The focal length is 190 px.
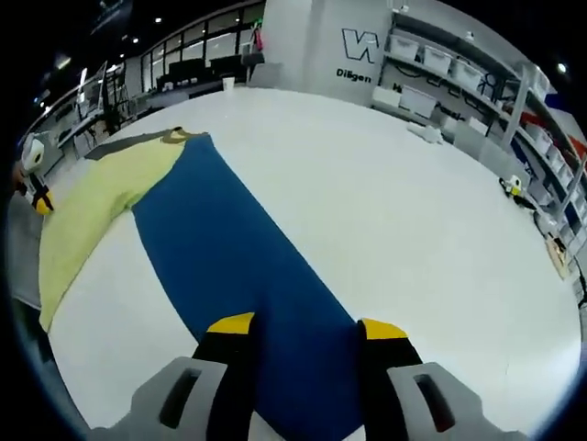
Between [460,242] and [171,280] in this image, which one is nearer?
[171,280]

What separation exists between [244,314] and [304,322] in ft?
0.132

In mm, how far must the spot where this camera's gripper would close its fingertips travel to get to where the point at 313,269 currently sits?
38

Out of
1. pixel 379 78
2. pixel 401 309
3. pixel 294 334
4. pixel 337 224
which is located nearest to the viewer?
pixel 294 334

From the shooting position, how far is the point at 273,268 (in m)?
0.147

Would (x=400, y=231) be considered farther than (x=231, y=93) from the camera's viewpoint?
No

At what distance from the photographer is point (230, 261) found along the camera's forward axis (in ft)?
0.479

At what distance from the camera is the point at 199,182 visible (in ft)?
0.711

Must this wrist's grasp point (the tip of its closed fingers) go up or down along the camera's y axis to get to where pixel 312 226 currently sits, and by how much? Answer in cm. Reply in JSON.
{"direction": "up", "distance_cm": 5.9}

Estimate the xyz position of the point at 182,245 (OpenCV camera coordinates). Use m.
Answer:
(-0.108, 0.014, 0.150)

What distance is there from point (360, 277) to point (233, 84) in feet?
3.902

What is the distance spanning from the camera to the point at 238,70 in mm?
1959

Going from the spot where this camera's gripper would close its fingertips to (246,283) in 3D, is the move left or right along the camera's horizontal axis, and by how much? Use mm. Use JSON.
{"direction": "left", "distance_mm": 54}

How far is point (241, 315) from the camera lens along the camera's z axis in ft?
0.344

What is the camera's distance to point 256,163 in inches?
10.39

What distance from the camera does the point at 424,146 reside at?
0.485 metres

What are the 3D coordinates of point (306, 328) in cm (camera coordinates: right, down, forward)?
(0.2, 6.5, 11.7)

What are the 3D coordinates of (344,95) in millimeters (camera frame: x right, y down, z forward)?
(526, -1764, 2059)

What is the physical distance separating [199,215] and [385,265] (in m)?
0.188

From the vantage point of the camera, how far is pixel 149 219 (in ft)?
0.551

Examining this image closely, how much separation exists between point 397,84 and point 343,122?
2.160 metres

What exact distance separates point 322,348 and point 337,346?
0.034ft

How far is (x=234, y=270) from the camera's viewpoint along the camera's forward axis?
141mm

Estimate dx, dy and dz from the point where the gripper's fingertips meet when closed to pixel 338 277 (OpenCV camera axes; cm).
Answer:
(1.7, -1.7, 2.8)

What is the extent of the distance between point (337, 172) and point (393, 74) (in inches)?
97.30

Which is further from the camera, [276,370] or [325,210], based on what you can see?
[325,210]

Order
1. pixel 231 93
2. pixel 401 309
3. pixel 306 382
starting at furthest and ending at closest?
pixel 231 93
pixel 401 309
pixel 306 382
